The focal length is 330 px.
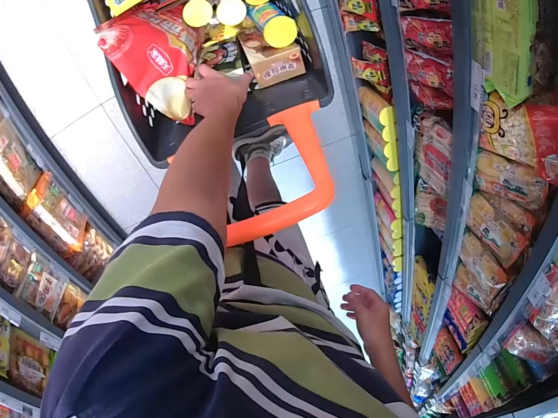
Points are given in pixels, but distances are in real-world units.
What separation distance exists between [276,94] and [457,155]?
429 millimetres

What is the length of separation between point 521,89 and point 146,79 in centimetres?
68.0

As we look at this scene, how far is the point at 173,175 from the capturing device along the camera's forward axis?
329mm

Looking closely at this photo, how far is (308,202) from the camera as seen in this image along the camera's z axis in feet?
1.58

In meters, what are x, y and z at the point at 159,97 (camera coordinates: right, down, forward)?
(-0.245, -0.222, 0.599)

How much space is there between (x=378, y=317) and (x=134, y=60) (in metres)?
0.67

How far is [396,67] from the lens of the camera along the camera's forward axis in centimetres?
79.4

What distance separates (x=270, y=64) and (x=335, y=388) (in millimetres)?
596

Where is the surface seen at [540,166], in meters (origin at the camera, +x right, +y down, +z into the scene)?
(0.496, -0.079, 0.469)

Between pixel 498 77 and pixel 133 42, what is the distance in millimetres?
661

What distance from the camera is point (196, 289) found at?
0.22m

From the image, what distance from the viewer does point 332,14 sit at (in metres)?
0.96

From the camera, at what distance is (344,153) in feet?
5.02

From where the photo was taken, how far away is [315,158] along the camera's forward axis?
50.7cm

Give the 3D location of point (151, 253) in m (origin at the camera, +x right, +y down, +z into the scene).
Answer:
(-0.093, 0.032, 0.221)

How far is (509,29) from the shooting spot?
0.33 meters

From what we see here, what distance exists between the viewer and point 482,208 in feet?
2.18
